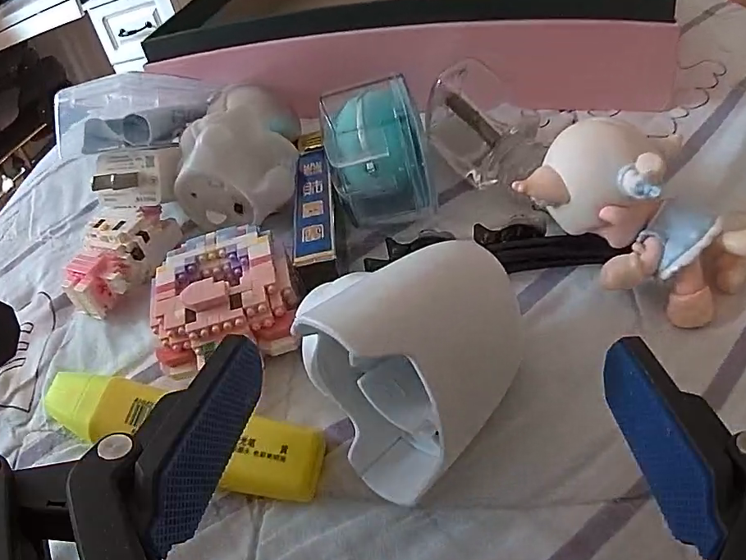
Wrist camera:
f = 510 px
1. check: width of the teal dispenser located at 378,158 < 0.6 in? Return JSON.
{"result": false}
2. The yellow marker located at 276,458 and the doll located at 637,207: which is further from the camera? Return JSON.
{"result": "doll"}
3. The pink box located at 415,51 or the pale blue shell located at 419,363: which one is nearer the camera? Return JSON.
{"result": "pale blue shell"}
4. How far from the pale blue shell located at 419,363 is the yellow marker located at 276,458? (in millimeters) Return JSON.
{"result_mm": 52}
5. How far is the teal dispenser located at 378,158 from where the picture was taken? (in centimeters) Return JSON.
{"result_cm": 16.6}
